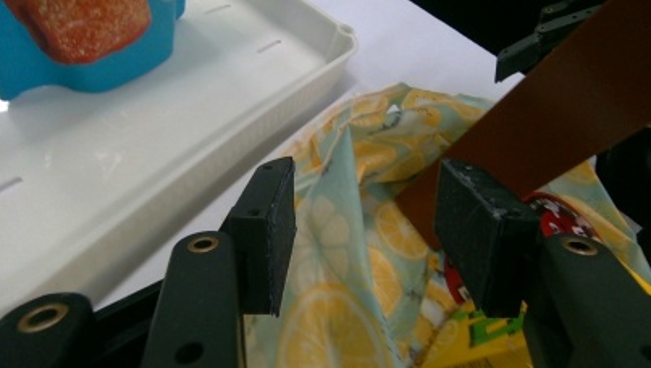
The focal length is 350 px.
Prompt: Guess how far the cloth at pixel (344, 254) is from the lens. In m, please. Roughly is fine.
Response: 0.13 m

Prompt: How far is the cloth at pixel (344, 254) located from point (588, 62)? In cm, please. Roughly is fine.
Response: 12 cm

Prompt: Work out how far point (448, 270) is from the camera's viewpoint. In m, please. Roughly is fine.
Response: 0.25 m

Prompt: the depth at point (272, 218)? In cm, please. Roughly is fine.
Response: 8 cm

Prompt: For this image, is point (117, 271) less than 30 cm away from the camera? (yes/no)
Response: Yes

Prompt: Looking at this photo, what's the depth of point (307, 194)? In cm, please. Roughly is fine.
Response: 15 cm

